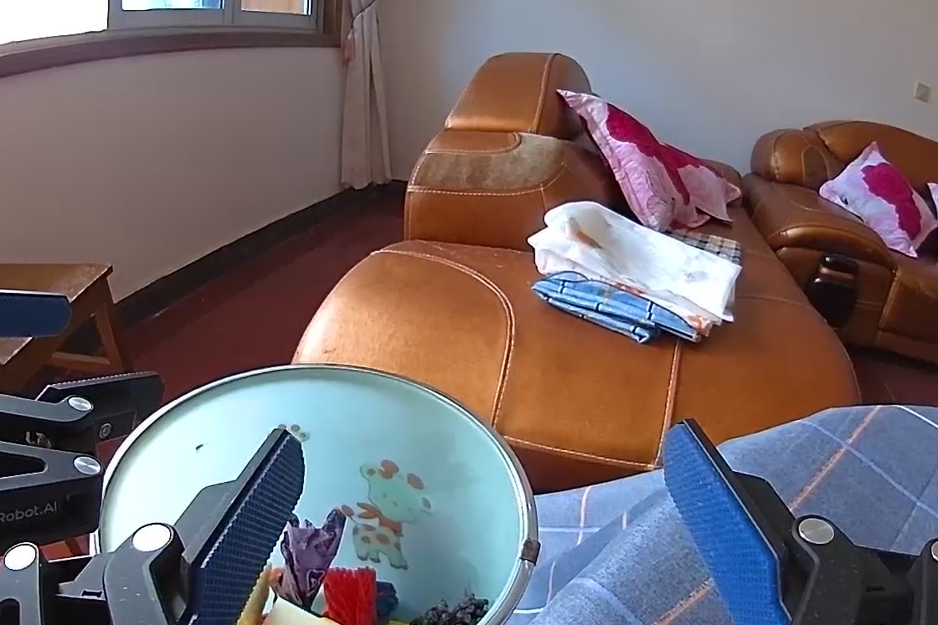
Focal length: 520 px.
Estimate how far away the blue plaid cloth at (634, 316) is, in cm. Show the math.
Real size ≈ 28.0 cm
Opposite edges: (543, 279), (693, 341)
Apparent size = sqrt((693 - 543)^2 + (341 - 279)^2) = 162 px
Distance from the camera = focal length * real size / apparent size = 520 * 28.0 / 162 = 89.9 cm
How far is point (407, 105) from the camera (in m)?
2.611
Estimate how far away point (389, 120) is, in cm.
266.2
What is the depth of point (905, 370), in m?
1.424
